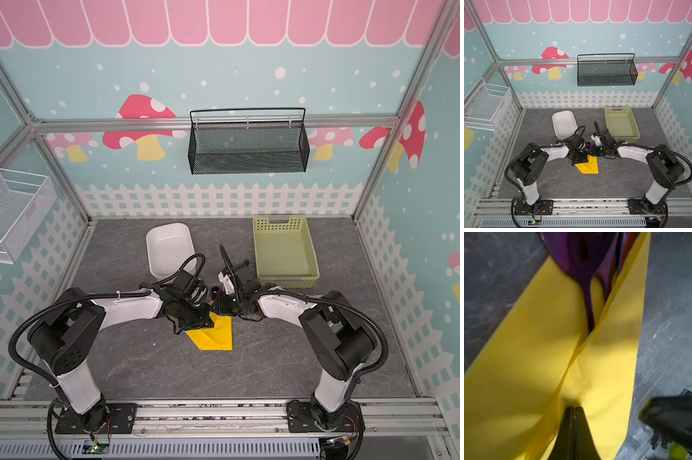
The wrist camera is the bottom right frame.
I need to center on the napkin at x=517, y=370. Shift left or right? Left.
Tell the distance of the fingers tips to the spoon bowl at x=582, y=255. ~9.6 cm.
